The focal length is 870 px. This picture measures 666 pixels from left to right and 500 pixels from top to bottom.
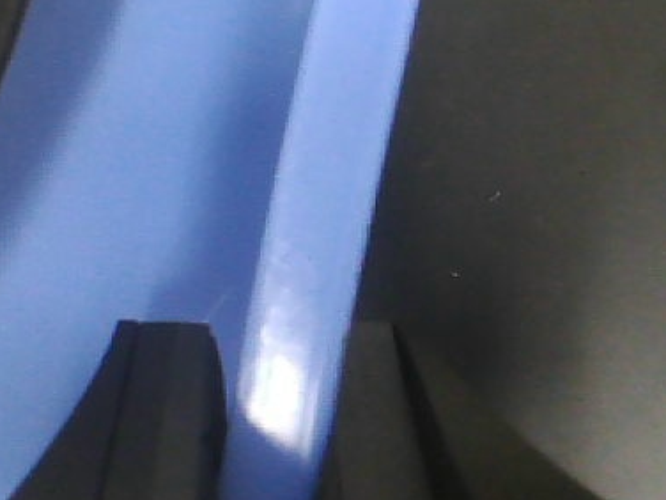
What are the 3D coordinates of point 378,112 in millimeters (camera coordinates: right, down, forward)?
(5, -16, 105)

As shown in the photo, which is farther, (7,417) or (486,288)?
(7,417)

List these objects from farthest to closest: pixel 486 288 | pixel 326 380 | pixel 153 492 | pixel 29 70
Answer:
pixel 29 70, pixel 486 288, pixel 326 380, pixel 153 492

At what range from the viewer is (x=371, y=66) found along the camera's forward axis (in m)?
0.106

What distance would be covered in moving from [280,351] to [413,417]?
16 millimetres

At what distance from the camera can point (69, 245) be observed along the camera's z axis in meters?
0.194

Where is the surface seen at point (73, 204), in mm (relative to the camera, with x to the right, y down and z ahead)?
(-58, -10, 193)

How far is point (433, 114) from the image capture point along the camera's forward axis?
146 mm

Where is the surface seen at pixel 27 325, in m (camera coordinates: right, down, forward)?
(-0.068, 0.017, 0.194)

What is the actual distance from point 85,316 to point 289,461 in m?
0.109

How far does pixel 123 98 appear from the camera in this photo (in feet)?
0.632

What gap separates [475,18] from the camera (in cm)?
14.7

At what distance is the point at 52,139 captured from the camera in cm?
19.1

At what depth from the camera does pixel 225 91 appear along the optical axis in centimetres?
19.4

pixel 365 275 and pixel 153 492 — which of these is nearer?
pixel 153 492

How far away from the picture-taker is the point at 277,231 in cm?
10.4

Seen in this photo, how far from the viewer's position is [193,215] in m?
0.194

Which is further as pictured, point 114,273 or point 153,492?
point 114,273

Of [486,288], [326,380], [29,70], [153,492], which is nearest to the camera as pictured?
[153,492]

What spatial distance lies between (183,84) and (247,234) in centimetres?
5.7

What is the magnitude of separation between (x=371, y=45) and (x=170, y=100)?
0.318 feet

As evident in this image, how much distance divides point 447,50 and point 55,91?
0.091 m
